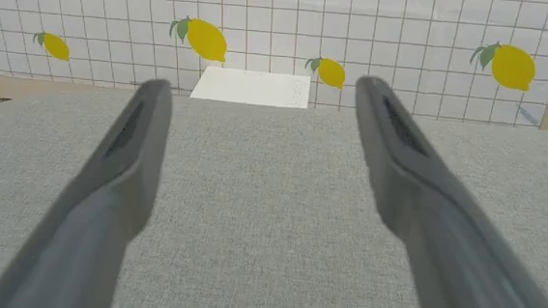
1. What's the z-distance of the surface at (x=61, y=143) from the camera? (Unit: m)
0.387 m
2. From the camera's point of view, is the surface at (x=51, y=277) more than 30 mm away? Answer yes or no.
yes
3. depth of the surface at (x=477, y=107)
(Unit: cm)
96.4 cm
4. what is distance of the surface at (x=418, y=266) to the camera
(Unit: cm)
8.1 cm
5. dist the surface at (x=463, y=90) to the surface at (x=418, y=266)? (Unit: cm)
94.4 cm
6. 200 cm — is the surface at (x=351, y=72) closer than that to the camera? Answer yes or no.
yes
